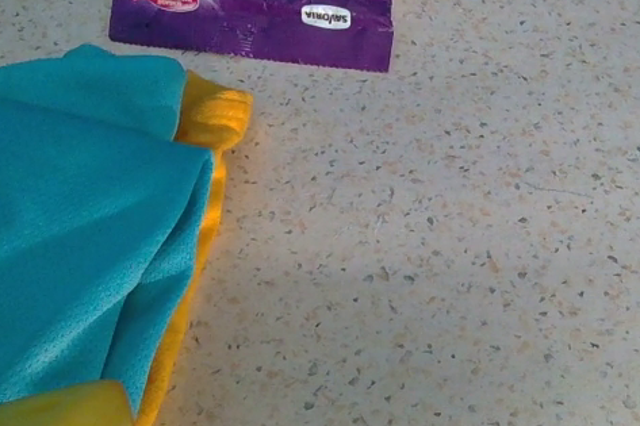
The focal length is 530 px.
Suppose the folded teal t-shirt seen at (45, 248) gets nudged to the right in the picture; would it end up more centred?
Yes

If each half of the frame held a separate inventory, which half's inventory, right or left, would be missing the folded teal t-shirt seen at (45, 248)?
Right

